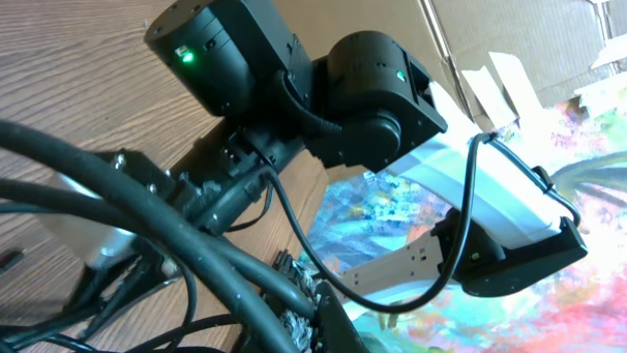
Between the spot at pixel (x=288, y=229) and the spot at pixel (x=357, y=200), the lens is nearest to the spot at pixel (x=288, y=229).
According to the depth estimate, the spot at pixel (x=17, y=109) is 37.5 cm from the camera.
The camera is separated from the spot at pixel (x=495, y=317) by 120.1 cm.
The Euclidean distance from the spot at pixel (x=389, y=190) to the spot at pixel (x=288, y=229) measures 42.6 cm.
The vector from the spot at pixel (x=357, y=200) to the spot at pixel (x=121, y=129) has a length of 77.2 cm.
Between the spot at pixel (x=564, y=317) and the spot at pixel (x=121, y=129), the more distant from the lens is the spot at pixel (x=564, y=317).
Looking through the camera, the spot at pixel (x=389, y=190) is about 106.5 cm away.
